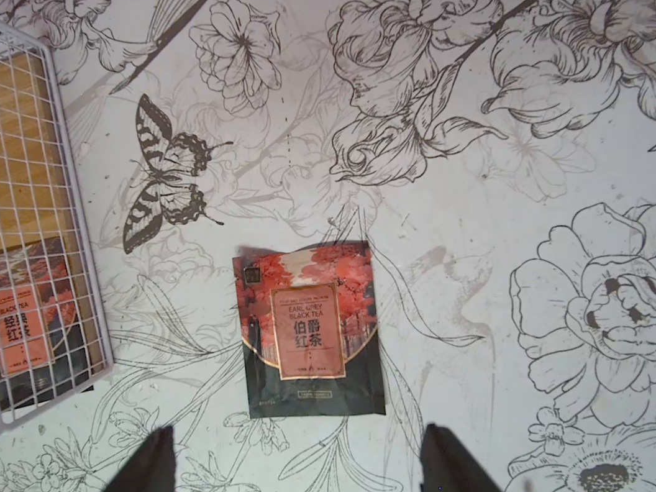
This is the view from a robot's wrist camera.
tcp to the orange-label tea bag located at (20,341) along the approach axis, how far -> Approximately 13.2 cm.
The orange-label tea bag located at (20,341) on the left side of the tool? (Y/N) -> Y
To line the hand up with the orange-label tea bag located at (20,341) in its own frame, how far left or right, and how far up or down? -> Left by 17.0 cm and down by 8.8 cm.
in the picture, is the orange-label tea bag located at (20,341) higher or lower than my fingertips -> Higher.
